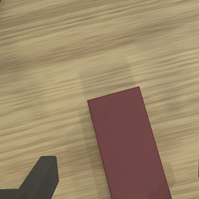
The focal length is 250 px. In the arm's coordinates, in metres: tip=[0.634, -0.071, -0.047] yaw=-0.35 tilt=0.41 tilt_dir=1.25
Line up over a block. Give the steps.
Block: pixel (128, 146)
Going straight down, the gripper lands at: (127, 163)
Error right in the picture ≈ 0.001 m
Error up in the picture ≈ 0.010 m
Picture right, in the arm's axes = (cos(yaw), sin(yaw)) = (cos(-0.35), sin(-0.35)) = (0.939, -0.343)
Picture up, in the arm's axes = (-sin(yaw), cos(yaw)) = (0.343, 0.939)
Move = error right * picture right + error up * picture up = 0.001 * (0.939, -0.343) + 0.010 * (0.343, 0.939) = (0.004, 0.009) m
New position = tip + move = (0.634, -0.071) + (0.004, 0.009) = (0.638, -0.062) m
Distance to move = sqrt(0.004^2 + 0.009^2) = 0.010 m
Already lined up (within 0.02 m)? 0.010 < 0.02, so yes
